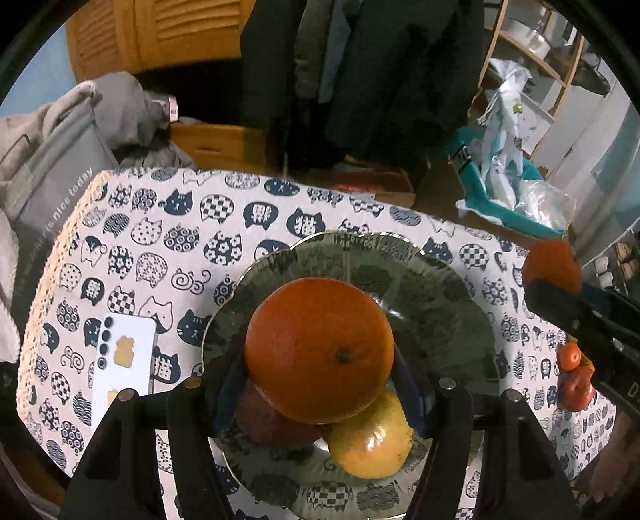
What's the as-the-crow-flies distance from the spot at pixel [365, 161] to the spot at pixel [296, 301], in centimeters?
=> Around 69.1 cm.
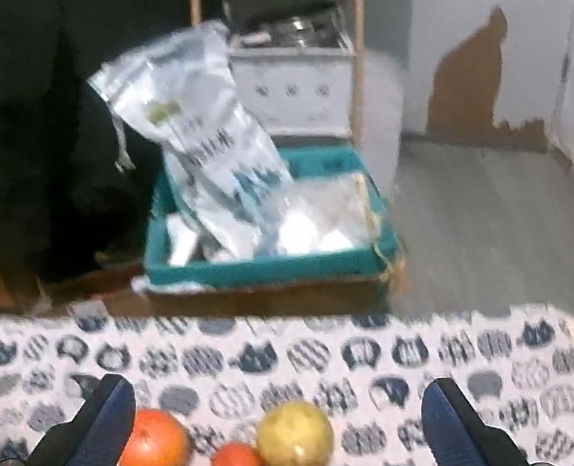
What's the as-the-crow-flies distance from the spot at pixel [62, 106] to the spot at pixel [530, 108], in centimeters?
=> Around 169.2 cm.
